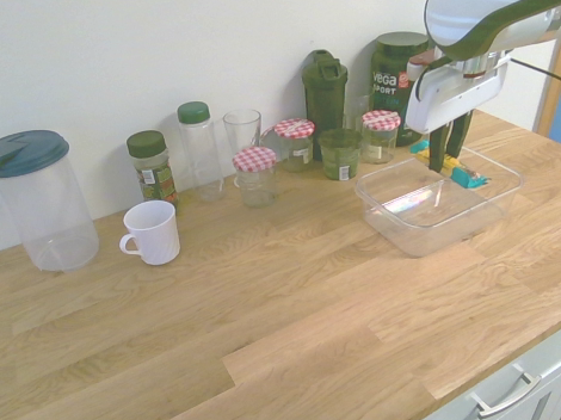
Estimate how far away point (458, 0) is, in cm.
47.1
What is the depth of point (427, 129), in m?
0.649
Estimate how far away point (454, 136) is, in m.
0.744
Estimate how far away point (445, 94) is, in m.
0.641
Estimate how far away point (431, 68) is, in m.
0.607
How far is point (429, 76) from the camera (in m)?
0.616
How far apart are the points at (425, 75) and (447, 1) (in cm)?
13.4
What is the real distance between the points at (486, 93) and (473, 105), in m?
0.032
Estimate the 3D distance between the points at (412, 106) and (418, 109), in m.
0.010
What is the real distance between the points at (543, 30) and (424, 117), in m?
0.169
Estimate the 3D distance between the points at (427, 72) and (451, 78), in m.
0.042
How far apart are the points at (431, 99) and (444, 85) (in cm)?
2.7
